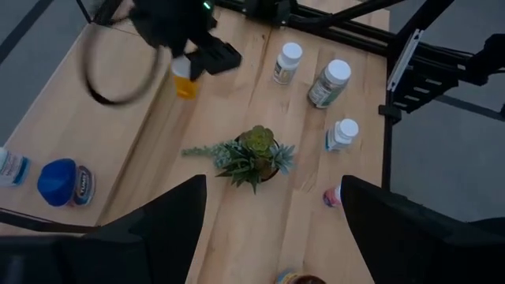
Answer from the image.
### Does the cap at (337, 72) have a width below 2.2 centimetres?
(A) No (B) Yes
(A)

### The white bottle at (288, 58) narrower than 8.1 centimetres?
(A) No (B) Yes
(B)

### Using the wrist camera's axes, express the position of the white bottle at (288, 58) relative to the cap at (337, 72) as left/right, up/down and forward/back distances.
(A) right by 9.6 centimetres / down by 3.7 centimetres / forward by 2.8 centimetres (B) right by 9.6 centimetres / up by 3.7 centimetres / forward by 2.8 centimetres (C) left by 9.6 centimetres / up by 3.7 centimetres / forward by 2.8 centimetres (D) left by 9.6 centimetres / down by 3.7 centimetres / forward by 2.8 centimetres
(C)

